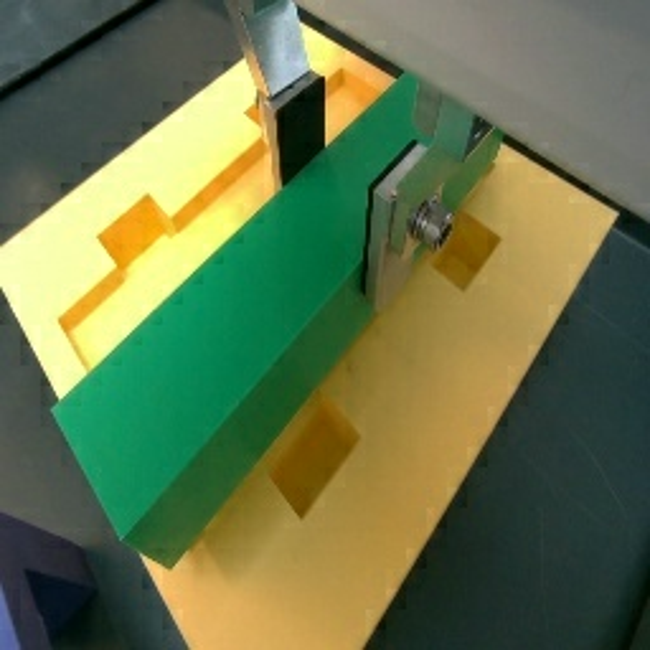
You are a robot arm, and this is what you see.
**Question:** Tell me how far into the scene the surface at (135, 184) sits, measured from the camera. Reply in plain English.
**Answer:** Measured from the camera, the surface at (135, 184) is 225 millimetres away.

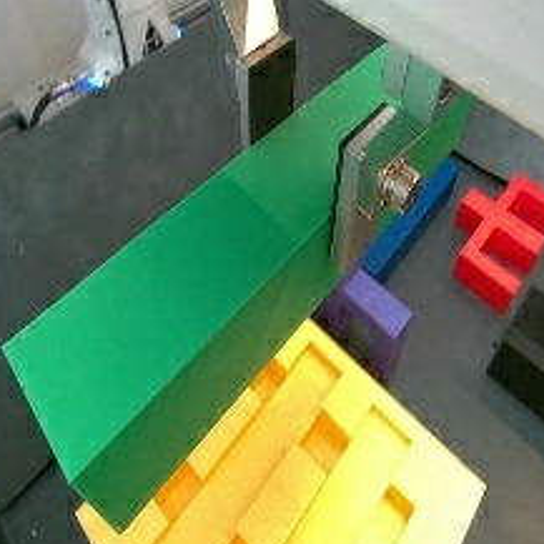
**Question:** Tell me how far into the scene the surface at (6, 314) sits, measured from the camera. Reply in plain English.
**Answer:** Measured from the camera, the surface at (6, 314) is 360 millimetres away.

